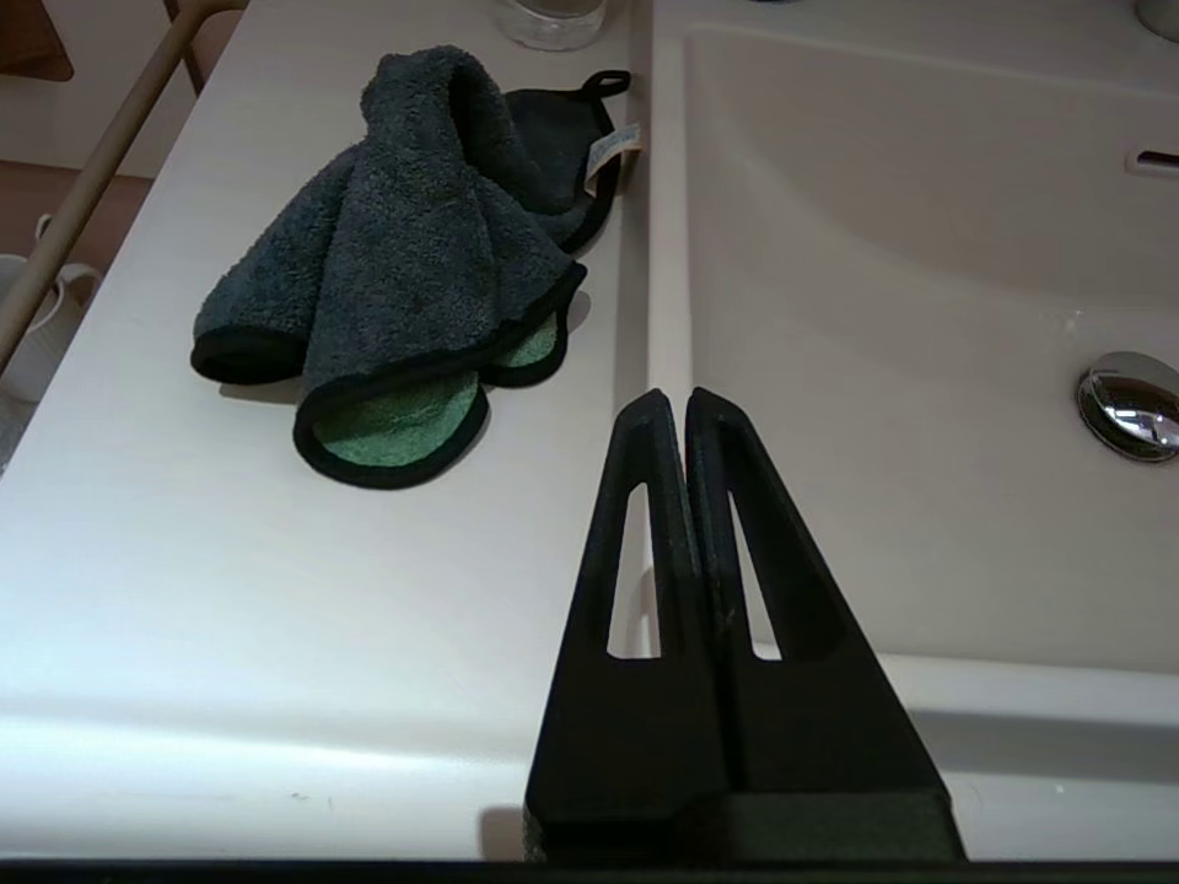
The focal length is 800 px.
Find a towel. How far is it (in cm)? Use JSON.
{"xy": [396, 292], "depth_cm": 29.6}
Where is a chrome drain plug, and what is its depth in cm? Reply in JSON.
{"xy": [1139, 400], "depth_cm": 42.9}
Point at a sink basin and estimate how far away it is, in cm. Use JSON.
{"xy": [969, 222], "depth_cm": 46.4}
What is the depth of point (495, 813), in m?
0.246
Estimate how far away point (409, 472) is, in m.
0.313
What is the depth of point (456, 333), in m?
0.310
